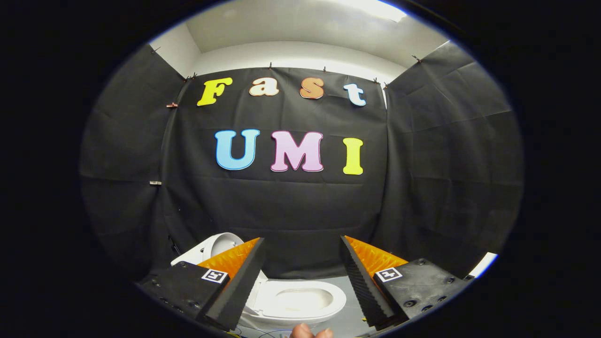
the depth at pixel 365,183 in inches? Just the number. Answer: 42.3
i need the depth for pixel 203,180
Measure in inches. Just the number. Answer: 34.5
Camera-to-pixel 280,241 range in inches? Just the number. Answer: 37.6
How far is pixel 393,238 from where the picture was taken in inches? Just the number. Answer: 36.5
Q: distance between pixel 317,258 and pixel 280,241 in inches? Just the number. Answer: 13.2
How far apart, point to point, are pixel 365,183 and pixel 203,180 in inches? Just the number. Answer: 45.2
